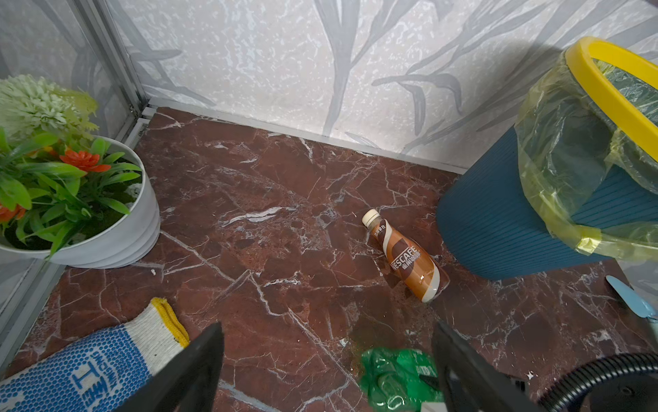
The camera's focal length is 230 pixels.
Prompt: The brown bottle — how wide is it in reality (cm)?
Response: 5.3 centimeters

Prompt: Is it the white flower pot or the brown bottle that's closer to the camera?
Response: the white flower pot

